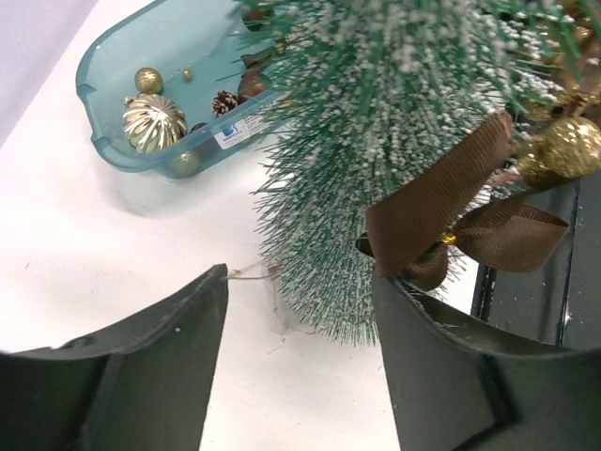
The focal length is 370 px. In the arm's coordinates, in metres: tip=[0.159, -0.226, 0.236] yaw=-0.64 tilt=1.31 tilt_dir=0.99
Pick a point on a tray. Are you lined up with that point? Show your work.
Tray: pixel (95, 103)
Going straight down, the gripper lands at: (353, 340)
Error right in the image ≈ -0.303 m
Error up in the image ≈ 0.289 m
Image right, in the arm's axes = (cos(yaw), sin(yaw)) = (cos(-0.64), sin(-0.64)) = (0.802, -0.597)
Image up, in the arm's axes = (-sin(yaw), cos(yaw)) = (0.597, 0.802)
Move = error right × image right + error up × image up = -0.303 × (0.802, -0.597) + 0.289 × (0.597, 0.802) = (-0.070, 0.413) m
New position = tip + move = (0.159, -0.226) + (-0.070, 0.413) = (0.089, 0.187) m
Length of the move = √((-0.070)² + 0.413²) = 0.419 m
Lined up (within 0.02 m)? 0.419 ≥ 0.02, so no
